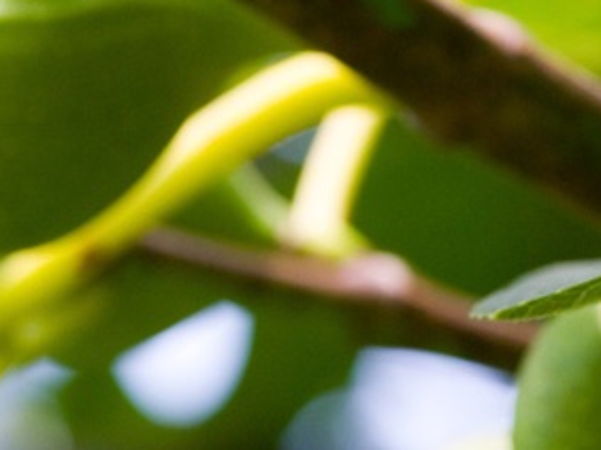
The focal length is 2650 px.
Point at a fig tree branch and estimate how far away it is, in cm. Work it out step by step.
Position in the image: (354, 293)
Edge pixels: (145, 237), (525, 344)
Size in the image = √((525 − 145)² + (344 − 237)²) = 395 px
Real size ≈ 5.0 cm
Depth = focal length × real size ÷ size in the image = 2650 × 5.0 ÷ 395 = 33.5 cm
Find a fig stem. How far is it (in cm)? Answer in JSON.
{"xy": [173, 180], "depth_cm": 31.6}
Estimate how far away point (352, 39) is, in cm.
27.2
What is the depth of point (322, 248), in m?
0.351
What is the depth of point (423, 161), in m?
0.423
